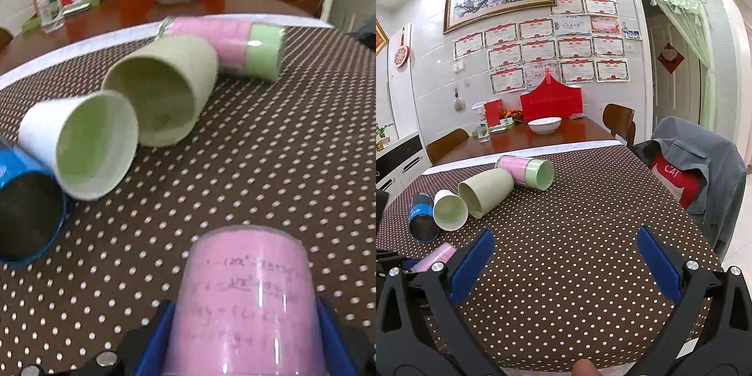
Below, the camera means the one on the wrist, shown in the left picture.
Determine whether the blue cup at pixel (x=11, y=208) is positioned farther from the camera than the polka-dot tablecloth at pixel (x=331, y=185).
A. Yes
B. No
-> B.
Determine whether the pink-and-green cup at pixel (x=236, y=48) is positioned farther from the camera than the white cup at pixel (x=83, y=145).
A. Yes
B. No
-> A.
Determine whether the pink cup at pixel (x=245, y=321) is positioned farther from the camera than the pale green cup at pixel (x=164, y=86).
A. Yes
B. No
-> B.
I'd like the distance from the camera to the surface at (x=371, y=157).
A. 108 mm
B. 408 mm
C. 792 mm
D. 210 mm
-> D.
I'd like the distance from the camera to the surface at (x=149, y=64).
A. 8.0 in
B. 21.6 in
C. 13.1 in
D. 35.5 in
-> A.
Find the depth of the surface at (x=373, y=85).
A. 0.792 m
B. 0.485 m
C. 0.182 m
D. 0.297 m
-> D.
